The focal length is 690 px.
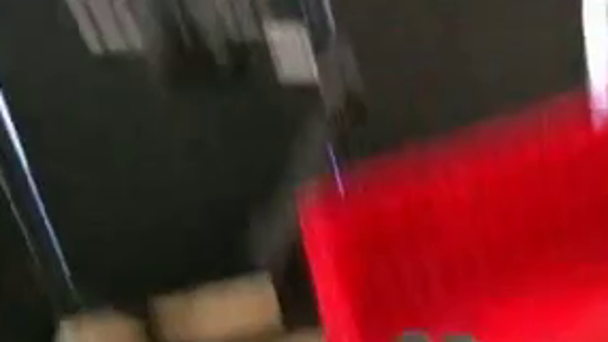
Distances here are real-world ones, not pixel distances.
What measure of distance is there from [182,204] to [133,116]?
5.22 inches

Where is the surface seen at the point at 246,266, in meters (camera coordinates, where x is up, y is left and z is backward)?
(-0.139, 0.081, -1.015)

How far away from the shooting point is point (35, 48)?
3.062 ft

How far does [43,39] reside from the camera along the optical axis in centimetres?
93.3

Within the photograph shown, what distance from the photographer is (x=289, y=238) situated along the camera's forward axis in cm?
89.7

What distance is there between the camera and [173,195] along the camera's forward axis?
983mm

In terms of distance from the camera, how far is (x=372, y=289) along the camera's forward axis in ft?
2.307

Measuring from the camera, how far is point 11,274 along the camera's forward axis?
3.240 feet

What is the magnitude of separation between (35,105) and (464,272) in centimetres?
59.2

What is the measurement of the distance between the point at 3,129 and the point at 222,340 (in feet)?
1.289

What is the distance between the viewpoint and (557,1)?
1.087 m

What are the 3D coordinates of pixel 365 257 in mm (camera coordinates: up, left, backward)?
(-88, -63, -694)

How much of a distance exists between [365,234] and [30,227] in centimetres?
52.0

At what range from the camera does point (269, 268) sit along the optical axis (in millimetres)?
909

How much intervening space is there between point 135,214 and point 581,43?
29.15 inches

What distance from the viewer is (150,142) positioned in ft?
3.172

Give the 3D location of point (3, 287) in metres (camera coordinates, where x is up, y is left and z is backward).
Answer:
(-0.162, 0.410, -0.989)
